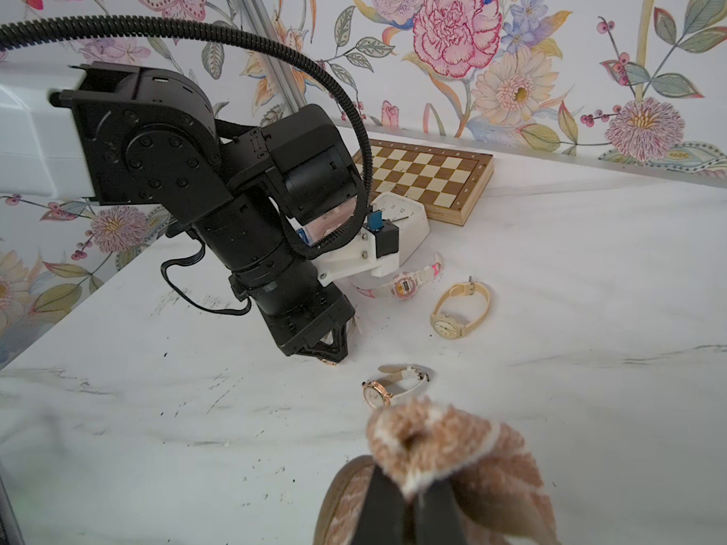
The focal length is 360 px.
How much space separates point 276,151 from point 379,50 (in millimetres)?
520

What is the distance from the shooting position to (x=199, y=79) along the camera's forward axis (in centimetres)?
74.8

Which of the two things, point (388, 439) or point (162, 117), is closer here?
point (388, 439)

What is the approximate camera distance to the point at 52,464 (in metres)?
0.471

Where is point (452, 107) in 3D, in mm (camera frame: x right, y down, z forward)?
(164, -282, 621)

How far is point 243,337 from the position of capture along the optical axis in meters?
0.494

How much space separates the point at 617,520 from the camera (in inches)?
10.05

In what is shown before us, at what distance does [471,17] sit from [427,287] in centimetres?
38.5

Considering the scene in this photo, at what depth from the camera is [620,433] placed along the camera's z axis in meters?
0.284

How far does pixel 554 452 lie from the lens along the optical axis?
0.964 ft

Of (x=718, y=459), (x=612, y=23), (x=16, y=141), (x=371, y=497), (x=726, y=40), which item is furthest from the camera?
(x=612, y=23)

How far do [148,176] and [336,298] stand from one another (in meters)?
0.156

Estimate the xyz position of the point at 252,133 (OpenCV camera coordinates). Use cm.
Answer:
(-7.6, -9.2, 25.8)

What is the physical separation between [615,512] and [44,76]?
441 millimetres

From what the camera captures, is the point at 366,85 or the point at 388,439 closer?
the point at 388,439

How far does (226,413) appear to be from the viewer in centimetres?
43.3

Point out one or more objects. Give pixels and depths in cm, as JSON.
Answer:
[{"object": "spare rose-gold watch", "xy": [392, 388], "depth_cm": 37.7}, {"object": "tan watch", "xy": [458, 305], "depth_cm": 41.1}, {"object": "bunched brown-striped cloth", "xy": [458, 438], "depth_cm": 7.5}]

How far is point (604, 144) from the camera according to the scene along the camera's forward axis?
0.486 metres
